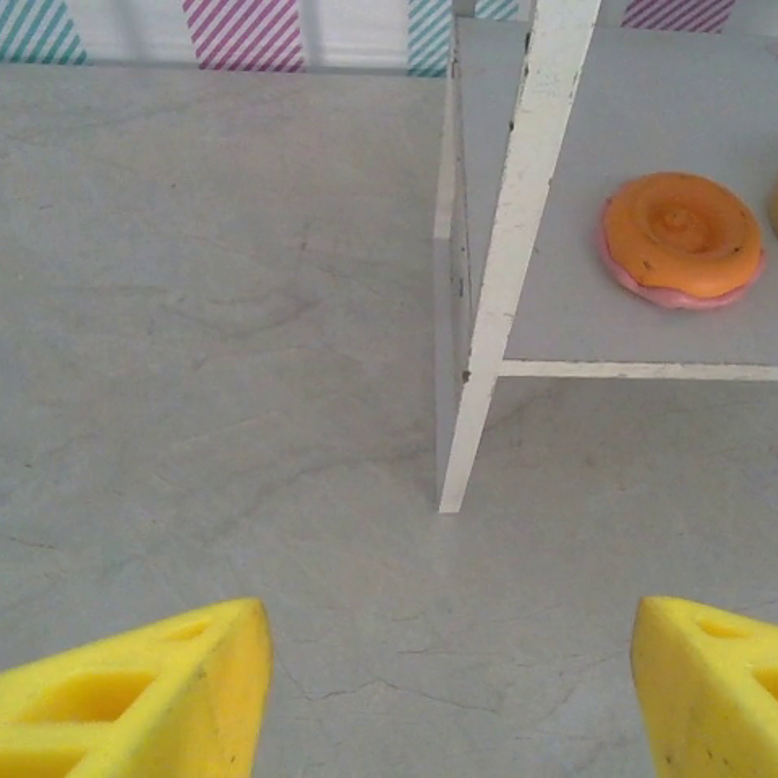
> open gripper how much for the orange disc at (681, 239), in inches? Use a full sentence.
The orange disc at (681, 239) is roughly 2.3 inches across.
